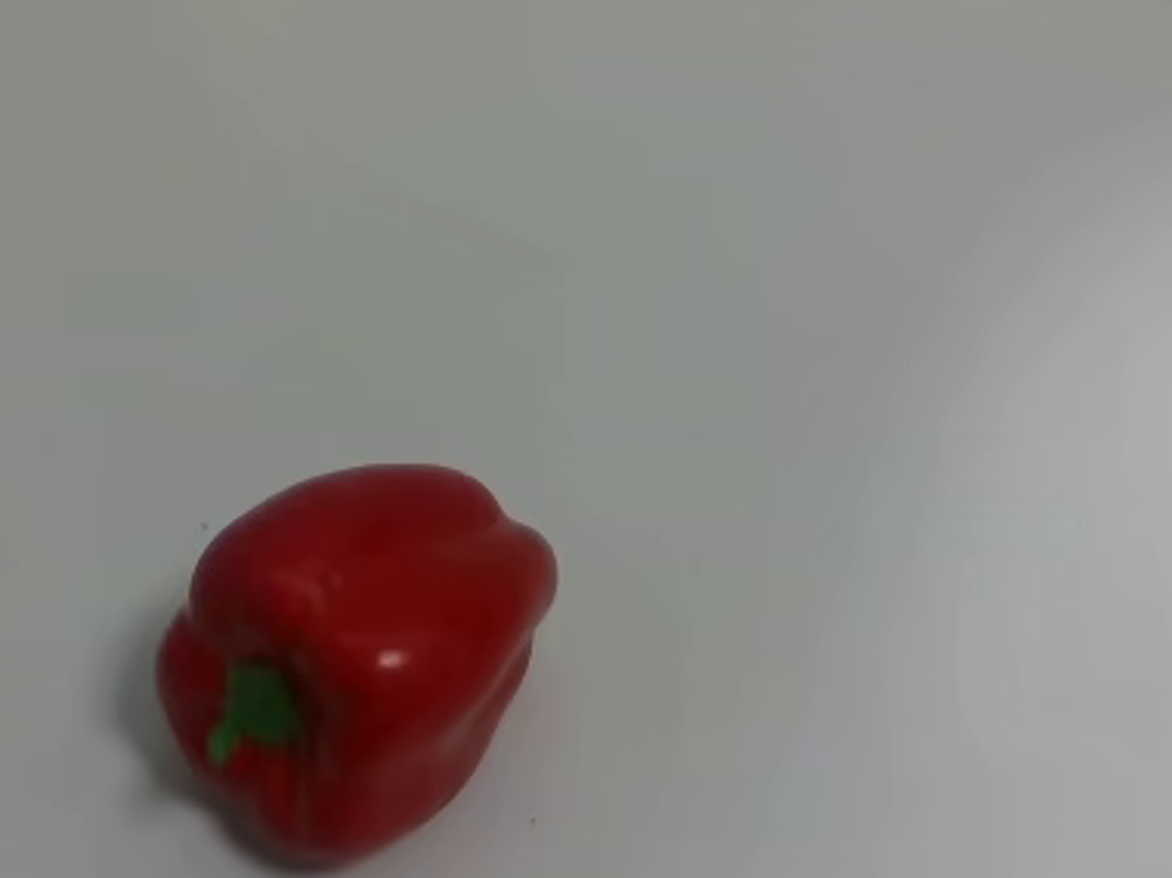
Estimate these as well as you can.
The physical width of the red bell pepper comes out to 0.09 m.
